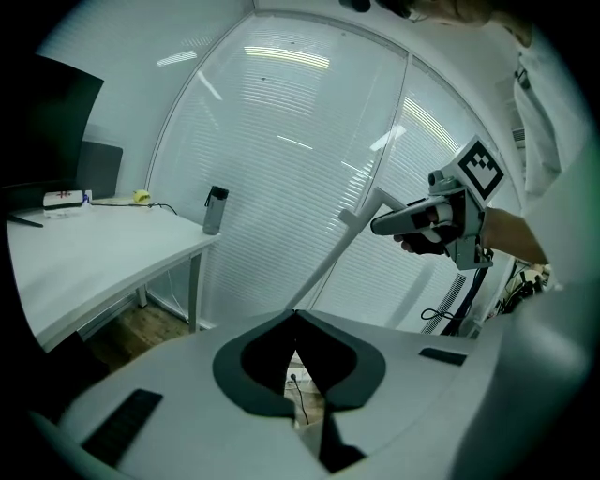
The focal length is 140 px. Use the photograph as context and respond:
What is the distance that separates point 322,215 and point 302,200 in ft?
0.39

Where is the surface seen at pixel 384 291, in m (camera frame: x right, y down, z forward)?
(0.514, 0.312, 0.765)

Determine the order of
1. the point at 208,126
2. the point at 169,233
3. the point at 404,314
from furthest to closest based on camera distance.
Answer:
the point at 404,314 > the point at 208,126 > the point at 169,233

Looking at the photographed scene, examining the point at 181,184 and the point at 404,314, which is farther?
the point at 404,314

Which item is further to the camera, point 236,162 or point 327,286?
point 327,286

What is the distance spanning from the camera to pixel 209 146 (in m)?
0.57

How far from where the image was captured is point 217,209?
52.8 centimetres

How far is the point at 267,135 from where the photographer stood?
566 millimetres

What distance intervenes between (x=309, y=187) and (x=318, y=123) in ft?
1.04

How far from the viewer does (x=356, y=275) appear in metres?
0.73

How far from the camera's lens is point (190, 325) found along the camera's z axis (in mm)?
648

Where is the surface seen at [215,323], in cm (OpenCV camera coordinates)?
(-58.5, 57.7, 80.7)

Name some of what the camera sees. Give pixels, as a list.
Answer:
- long white rod (331, 261)

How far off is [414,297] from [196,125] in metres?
1.71

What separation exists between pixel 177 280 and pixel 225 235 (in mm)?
474

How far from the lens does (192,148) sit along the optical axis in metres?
0.56

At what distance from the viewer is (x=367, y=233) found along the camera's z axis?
2.236ft

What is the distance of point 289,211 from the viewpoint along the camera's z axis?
2.135ft
